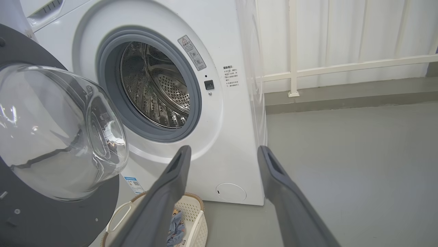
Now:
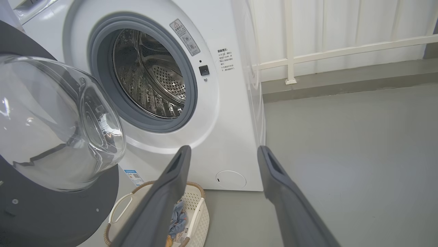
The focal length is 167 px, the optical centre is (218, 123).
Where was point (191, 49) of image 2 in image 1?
[198, 64]
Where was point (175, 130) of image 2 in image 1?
[177, 140]
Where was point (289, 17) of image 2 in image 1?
[293, 32]
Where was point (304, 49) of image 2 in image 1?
[308, 63]
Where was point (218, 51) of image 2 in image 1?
[224, 68]
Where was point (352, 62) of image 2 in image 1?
[355, 77]
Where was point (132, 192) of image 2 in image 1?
[131, 201]
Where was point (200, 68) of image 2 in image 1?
[205, 82]
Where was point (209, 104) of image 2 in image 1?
[212, 117]
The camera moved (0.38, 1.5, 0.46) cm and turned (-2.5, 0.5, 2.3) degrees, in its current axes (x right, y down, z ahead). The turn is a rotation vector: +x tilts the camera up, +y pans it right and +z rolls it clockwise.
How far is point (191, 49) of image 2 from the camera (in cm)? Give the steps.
Match in image 1: (198, 64)
Lens distortion: small
Without the rotation = (198, 64) rotated by (2.5, -0.5, -2.3) degrees = (194, 56)
Disparity in y = 56 − 49 = 7 px, too small to triangulate
Estimated depth ≈ 36.6 cm
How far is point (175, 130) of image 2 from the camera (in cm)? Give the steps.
Match in image 1: (177, 140)
Lens distortion: small
Without the rotation = (177, 140) rotated by (2.5, -0.5, -2.3) degrees = (176, 134)
Disparity in y = 134 − 130 = 4 px, too small to triangulate
Estimated depth ≈ 52.3 cm
